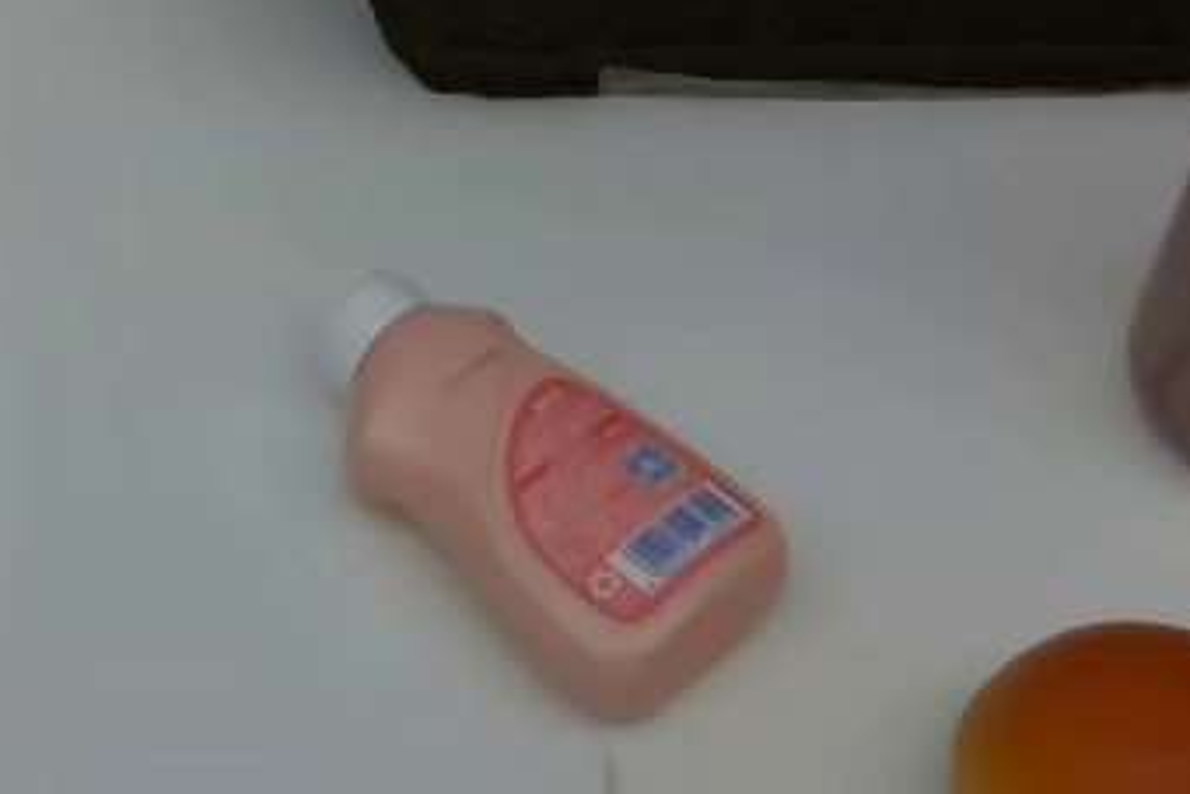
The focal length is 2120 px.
<question>Tell me the width of the pink bottle at column 624, row 557 in the real world.</question>
<answer>around 4.7cm</answer>
<question>Please tell me the depth of the bun at column 1146, row 781 as seen from the camera.</question>
<answer>around 36.4cm</answer>
<question>Depth to the pink bottle at column 624, row 557, please.</question>
<answer>around 40.6cm</answer>
